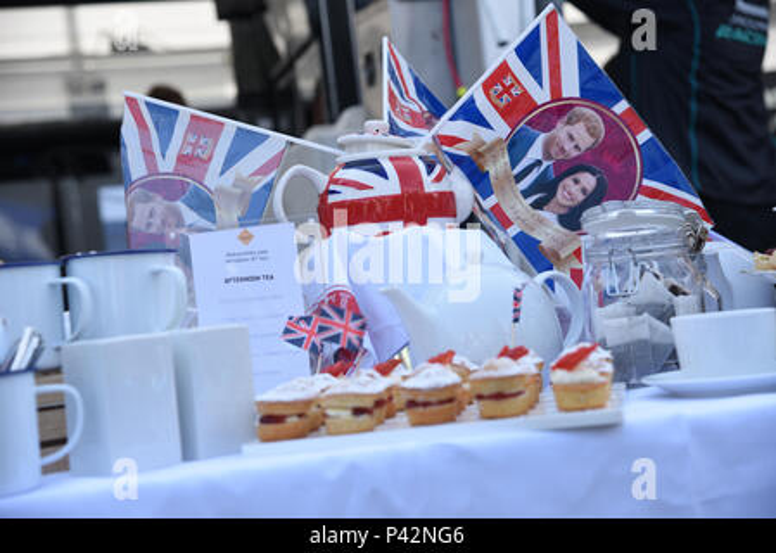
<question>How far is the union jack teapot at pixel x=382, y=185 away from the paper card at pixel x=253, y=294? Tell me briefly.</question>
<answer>Estimated: 0.2 m.</answer>
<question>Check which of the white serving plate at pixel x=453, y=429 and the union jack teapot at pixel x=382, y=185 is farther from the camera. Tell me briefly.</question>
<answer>the union jack teapot</answer>
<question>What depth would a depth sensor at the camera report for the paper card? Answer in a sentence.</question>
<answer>It's 1.5 m away.</answer>
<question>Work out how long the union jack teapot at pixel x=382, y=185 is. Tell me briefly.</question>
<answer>0.2 m, roughly.</answer>
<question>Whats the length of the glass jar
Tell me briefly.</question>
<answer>0.2 m or so.</answer>
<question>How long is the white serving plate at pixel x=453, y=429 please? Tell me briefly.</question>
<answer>Looks like 0.3 m.</answer>
